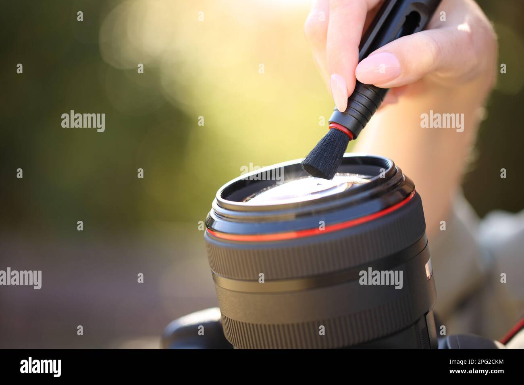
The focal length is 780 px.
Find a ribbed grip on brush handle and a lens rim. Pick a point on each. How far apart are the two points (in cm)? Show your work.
Ribbed grip on brush handle: at (359, 107), depth: about 34.0 cm
Lens rim: at (298, 172), depth: about 37.3 cm
Gap across the image: about 3.7 cm
Depth gap = 37.3 - 34.0 = 3.3 cm
Distance = sqrt(gap across the image^2 + depth gap^2) = sqrt(3.7^2 + 3.3^2) = 5.0 cm
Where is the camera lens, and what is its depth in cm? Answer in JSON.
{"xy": [323, 259], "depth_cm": 29.9}
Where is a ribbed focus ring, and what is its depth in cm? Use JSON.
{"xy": [320, 248], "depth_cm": 29.9}
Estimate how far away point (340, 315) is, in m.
0.30
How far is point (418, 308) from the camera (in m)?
0.32
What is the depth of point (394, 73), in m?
0.33
